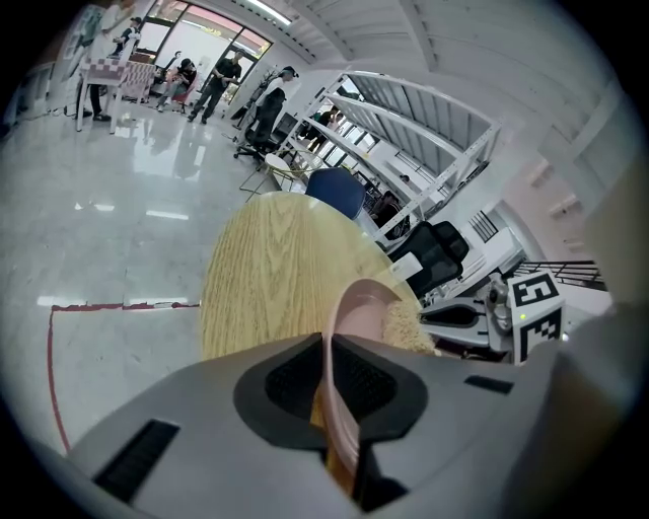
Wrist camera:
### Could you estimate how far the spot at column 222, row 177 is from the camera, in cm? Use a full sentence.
Along the camera's viewing axis, the spot at column 222, row 177 is 141.5 cm out.

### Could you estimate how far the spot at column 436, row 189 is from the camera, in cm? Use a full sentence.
Along the camera's viewing axis, the spot at column 436, row 189 is 80.4 cm out.

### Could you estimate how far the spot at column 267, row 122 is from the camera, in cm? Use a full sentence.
Along the camera's viewing axis, the spot at column 267, row 122 is 155.8 cm out.

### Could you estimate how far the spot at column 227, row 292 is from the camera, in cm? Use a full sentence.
Along the camera's viewing axis, the spot at column 227, row 292 is 10.5 cm out.

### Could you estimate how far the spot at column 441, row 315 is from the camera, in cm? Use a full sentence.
Along the camera's viewing axis, the spot at column 441, row 315 is 18.4 cm out.

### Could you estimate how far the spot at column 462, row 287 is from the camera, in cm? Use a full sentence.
Along the camera's viewing axis, the spot at column 462, row 287 is 231.0 cm out.

